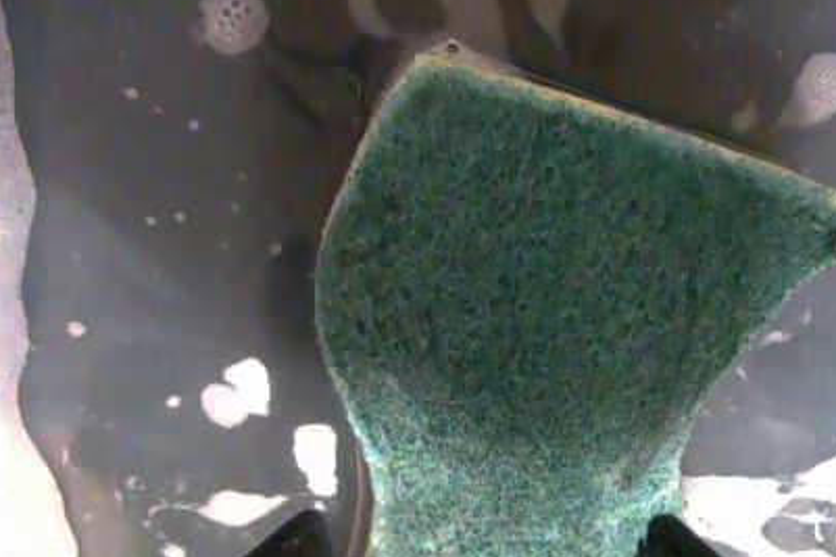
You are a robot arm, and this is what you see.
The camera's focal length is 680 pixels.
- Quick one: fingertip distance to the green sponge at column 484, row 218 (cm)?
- Roughly 5 cm.
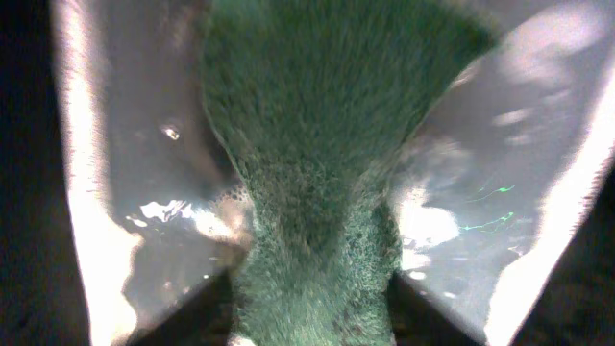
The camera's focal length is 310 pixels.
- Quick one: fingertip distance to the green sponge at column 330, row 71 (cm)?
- Roughly 6 cm.
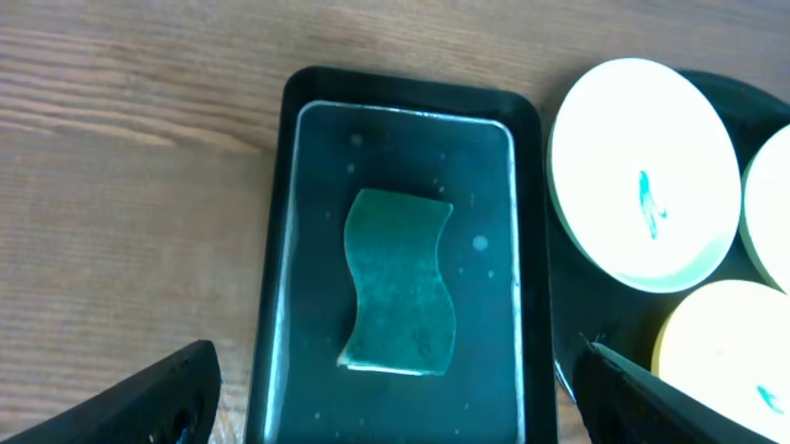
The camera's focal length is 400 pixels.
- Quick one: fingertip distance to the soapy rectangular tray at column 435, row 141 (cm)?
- Roughly 24 cm.
